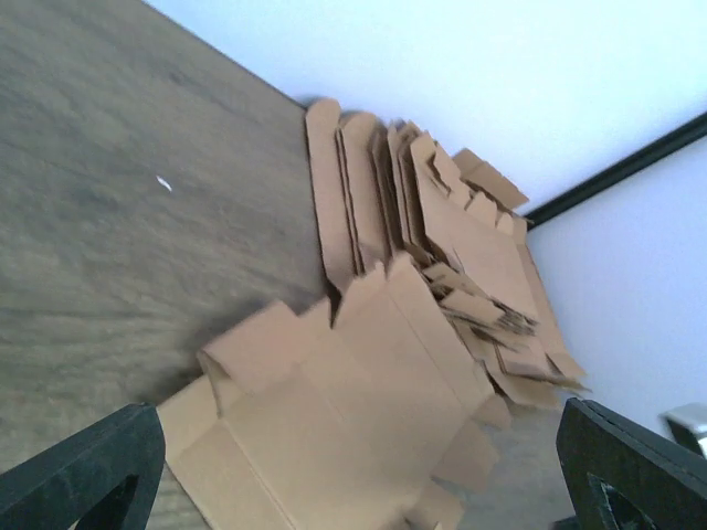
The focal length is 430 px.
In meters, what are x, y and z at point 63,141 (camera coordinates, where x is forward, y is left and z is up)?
(0.319, 0.220, 0.095)

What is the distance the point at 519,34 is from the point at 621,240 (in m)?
0.466

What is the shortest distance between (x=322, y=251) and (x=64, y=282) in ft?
0.829

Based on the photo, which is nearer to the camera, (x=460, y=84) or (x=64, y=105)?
(x=64, y=105)

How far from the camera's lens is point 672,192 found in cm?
79.4

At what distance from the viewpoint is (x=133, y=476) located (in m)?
0.084

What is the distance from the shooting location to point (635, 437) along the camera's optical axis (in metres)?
0.072

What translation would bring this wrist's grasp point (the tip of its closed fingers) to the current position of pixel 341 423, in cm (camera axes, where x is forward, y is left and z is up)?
(29.2, 1.5, -10.4)

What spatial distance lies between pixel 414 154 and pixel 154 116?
1.234 feet

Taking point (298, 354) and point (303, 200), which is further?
point (303, 200)

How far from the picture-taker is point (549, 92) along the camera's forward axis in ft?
2.226

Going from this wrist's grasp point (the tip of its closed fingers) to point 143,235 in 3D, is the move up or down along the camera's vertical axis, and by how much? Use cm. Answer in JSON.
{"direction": "up", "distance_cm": 6.0}

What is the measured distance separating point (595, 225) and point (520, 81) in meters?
0.382

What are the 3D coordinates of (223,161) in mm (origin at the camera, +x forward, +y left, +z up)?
(435, 135, 108)

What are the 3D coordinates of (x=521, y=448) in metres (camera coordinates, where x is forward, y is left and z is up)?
(0.593, -0.226, -0.248)

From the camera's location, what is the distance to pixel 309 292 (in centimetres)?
43.7

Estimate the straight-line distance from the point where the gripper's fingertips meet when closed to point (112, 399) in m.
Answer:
0.231

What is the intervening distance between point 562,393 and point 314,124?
0.640 m

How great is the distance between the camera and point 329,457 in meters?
0.360

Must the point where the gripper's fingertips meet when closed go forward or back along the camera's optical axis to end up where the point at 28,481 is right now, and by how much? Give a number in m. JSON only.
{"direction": "back", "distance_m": 0.034}

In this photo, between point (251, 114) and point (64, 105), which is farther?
point (251, 114)

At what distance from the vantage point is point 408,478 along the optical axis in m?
0.413

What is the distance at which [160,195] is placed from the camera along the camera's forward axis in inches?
14.17

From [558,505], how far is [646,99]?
0.656 meters

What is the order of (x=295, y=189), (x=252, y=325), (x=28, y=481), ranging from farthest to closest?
1. (x=295, y=189)
2. (x=252, y=325)
3. (x=28, y=481)

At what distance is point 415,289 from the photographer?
49.8 cm

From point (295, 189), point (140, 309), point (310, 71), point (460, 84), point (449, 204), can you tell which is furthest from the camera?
point (449, 204)
